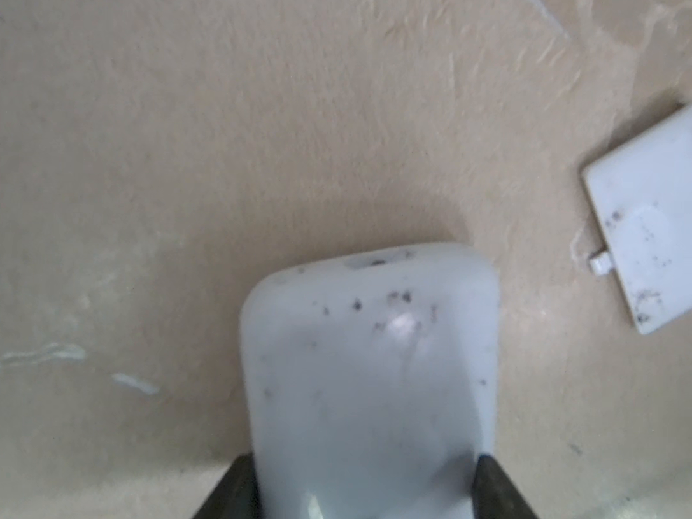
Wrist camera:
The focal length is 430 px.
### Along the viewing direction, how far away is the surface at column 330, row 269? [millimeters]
81 millimeters.

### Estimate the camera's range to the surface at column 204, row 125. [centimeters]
8.3 centimeters.

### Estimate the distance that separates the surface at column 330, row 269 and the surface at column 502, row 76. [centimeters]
5.4 centimeters.

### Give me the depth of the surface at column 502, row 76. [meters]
0.089 meters.

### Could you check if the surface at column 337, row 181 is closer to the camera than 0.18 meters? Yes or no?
Yes.

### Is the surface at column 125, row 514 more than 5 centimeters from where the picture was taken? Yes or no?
Yes.

